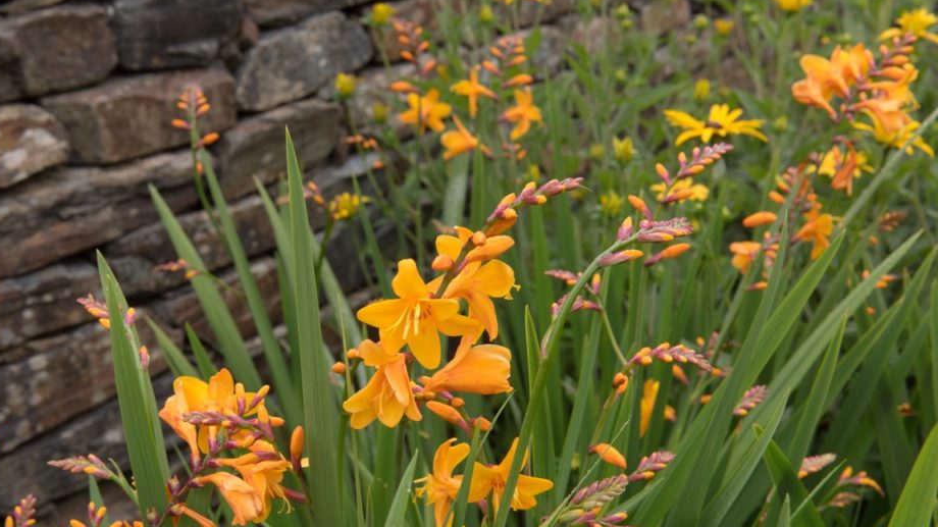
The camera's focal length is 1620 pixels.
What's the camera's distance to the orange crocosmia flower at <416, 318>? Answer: 0.764 meters
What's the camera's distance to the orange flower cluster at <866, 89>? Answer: 1.077 meters
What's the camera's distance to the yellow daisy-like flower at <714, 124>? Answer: 1.252 meters
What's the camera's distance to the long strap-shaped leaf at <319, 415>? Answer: 0.789 meters
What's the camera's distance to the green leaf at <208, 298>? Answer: 1.112 meters
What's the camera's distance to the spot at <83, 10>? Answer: 1.279 meters
